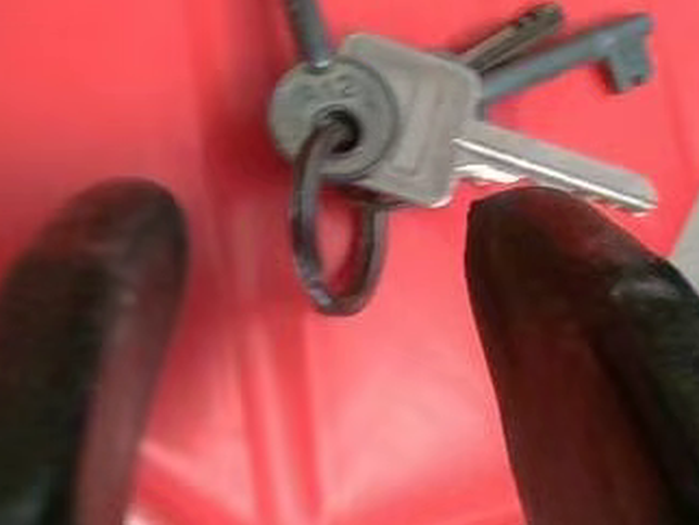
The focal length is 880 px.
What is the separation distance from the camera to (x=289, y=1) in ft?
0.415

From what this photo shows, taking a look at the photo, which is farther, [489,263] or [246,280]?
[246,280]

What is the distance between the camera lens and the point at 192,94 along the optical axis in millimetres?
121

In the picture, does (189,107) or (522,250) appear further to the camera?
(189,107)

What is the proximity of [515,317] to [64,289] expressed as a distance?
0.043 metres

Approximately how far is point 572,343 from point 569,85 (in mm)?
96

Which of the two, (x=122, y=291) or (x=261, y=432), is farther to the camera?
(x=261, y=432)

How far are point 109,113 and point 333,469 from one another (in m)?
0.059

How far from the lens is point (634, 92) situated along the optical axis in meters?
0.170

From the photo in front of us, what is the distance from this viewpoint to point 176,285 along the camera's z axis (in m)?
0.104

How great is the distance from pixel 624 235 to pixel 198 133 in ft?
0.198

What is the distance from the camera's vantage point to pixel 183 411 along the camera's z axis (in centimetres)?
12.0

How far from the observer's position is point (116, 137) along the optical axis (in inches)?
4.54

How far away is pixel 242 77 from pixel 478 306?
0.155 feet

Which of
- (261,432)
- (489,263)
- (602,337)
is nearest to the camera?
(602,337)

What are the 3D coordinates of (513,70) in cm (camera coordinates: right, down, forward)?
(2.7, -3.2, 14.8)

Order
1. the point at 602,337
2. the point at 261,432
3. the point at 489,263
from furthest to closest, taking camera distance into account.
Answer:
1. the point at 261,432
2. the point at 489,263
3. the point at 602,337

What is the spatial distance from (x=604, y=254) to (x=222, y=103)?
0.063m

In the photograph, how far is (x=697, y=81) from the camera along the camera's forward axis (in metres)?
0.181

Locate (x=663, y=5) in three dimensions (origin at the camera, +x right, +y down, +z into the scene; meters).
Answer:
(0.061, -0.051, 0.178)

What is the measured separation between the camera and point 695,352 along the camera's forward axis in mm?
69

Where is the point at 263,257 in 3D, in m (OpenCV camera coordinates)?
(-0.012, -0.001, 0.125)

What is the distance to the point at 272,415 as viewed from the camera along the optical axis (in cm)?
12.5
